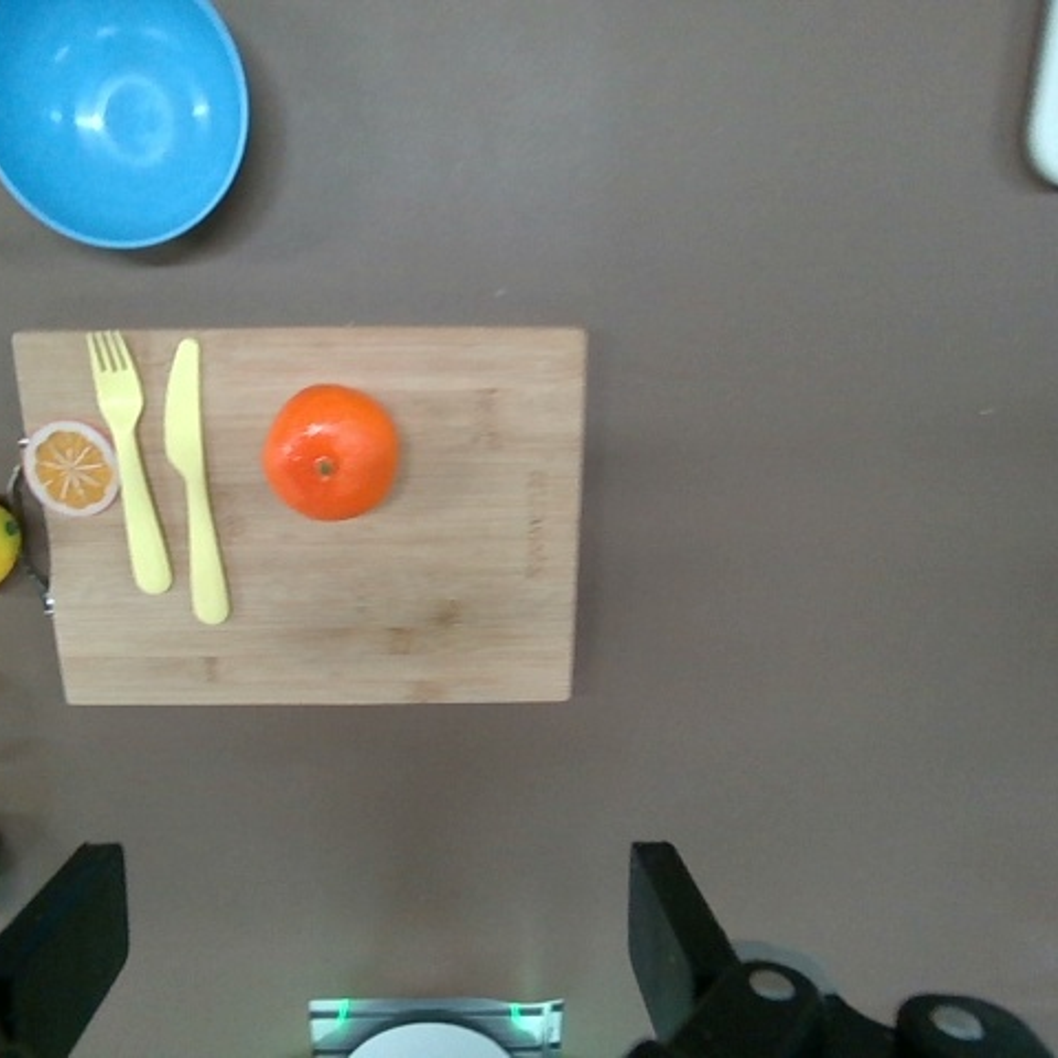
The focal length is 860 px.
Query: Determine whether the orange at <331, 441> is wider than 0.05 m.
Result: yep
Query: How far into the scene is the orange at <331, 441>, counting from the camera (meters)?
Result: 0.454
